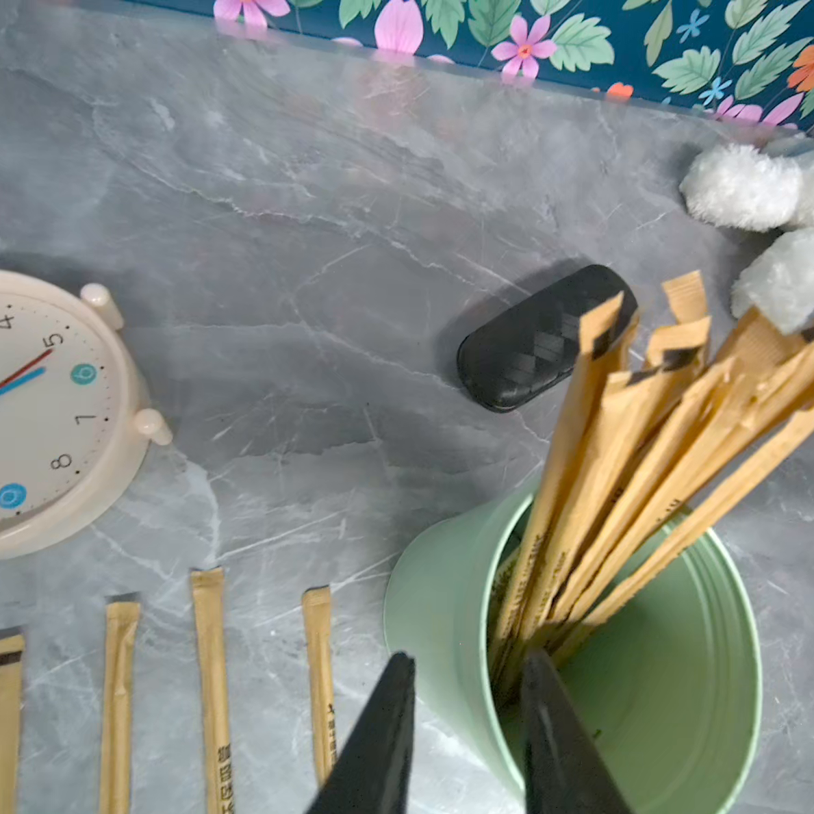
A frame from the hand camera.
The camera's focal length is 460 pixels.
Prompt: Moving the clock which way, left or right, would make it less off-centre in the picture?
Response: right

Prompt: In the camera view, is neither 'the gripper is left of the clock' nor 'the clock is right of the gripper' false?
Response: no

